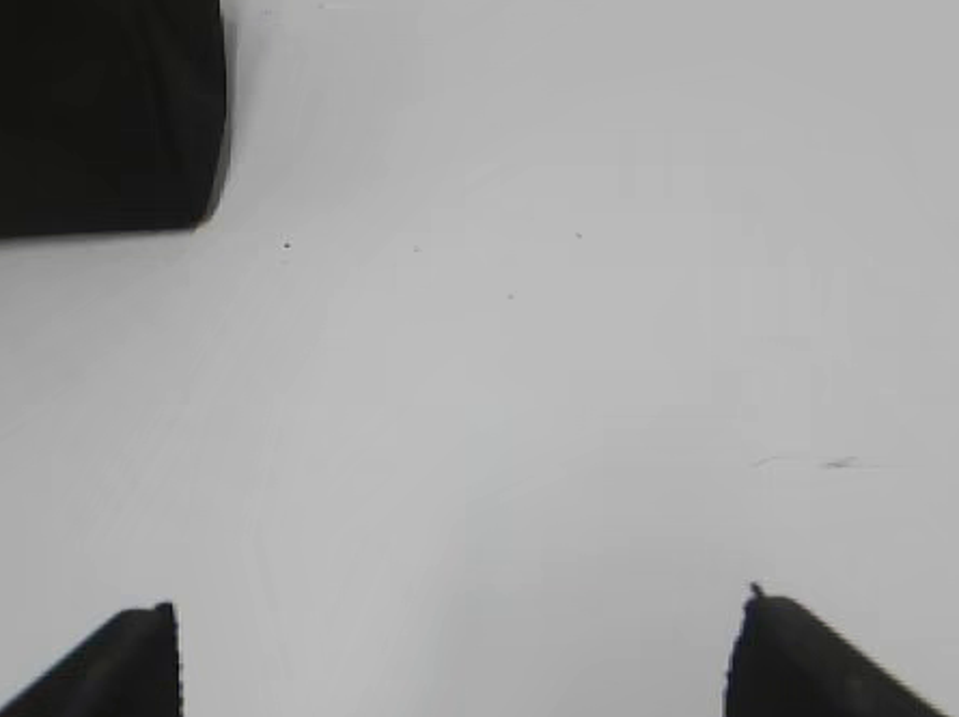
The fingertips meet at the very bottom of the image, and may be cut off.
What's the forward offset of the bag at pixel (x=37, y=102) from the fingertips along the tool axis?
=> Roughly 32.6 centimetres
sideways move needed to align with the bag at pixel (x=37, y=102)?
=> Left by 15.2 centimetres
